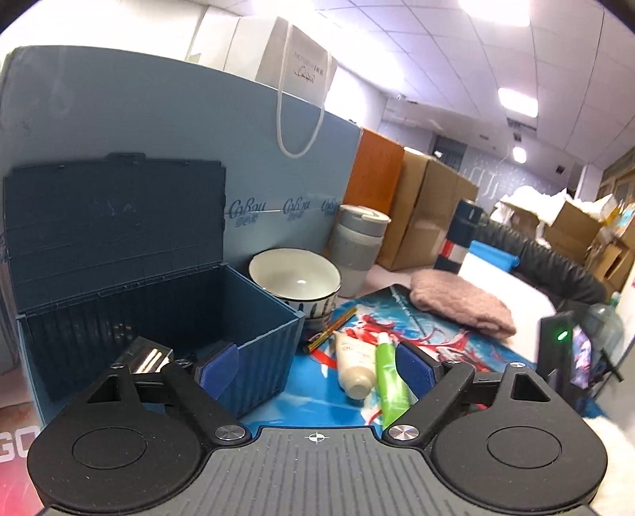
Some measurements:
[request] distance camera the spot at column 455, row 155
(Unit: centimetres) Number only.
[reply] 555.4
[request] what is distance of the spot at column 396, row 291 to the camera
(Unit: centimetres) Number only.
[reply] 58.7
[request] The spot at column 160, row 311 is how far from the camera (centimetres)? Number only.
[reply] 24.1
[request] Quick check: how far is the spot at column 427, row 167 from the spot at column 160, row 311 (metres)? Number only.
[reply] 0.572
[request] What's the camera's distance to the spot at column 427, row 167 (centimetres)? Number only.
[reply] 58.1
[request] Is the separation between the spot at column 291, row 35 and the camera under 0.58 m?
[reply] Yes
